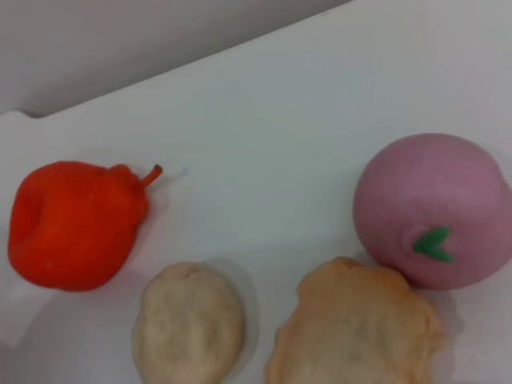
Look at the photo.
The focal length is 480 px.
Input: Planning a pinch grasp on the red-orange hollow fruit toy: how wide is it? Answer in a sentence.
Output: The width of the red-orange hollow fruit toy is 77 millimeters.
Input: Could you tell me how far apart the bread at [190, 324] and the red-orange hollow fruit toy at [78, 212] really are? Answer in a sentence.
Output: A string stretched from the bread at [190, 324] to the red-orange hollow fruit toy at [78, 212] would measure 104 millimeters.
Input: How far does the camera sit from the bread at [190, 324]? Answer in a sentence.
Output: The estimated depth of the bread at [190, 324] from the camera is 222 millimeters.
Input: Estimate how far from the lens the red-orange hollow fruit toy is. Answer in a sentence.
Output: Looking through the camera, the red-orange hollow fruit toy is about 278 millimeters away.
